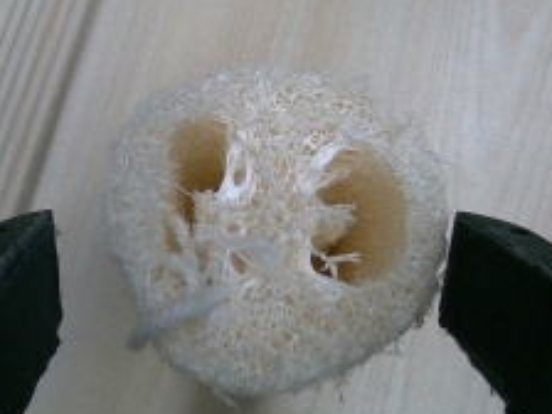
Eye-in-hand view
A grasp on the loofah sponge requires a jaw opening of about 5.8 centimeters.
